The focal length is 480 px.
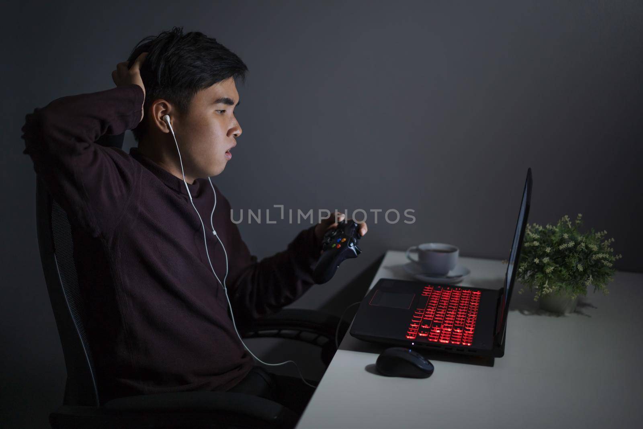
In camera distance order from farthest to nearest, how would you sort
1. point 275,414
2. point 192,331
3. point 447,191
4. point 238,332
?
1. point 447,191
2. point 238,332
3. point 192,331
4. point 275,414

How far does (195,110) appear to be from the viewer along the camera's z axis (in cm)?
105

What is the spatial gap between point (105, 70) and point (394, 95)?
97cm

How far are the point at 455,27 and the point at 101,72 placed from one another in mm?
1153

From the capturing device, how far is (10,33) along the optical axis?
1.62 metres

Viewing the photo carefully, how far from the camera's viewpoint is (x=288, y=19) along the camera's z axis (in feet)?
4.78

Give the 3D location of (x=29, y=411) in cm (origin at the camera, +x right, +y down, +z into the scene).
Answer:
(-110, 75, 180)

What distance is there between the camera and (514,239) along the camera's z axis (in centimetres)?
108

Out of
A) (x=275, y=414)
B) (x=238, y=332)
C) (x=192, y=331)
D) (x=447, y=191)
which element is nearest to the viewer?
(x=275, y=414)

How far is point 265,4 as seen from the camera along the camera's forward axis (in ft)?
4.82

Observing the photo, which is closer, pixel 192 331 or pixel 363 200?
pixel 192 331

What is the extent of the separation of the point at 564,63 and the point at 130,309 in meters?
1.26

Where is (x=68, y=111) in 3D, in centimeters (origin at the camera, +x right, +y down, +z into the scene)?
(-41, -17, 77)

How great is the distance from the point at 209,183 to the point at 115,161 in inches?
16.4

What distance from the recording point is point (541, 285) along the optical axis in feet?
3.43

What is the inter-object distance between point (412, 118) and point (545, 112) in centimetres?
37

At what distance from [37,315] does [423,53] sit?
1.69 metres

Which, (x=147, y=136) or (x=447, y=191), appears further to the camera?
(x=447, y=191)

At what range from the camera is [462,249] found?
1489 millimetres

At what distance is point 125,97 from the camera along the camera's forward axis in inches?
33.7

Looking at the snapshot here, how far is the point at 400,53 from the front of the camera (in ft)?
4.59

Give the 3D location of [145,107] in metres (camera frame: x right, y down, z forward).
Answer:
(-0.39, -0.23, 1.05)

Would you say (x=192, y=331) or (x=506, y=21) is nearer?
(x=192, y=331)
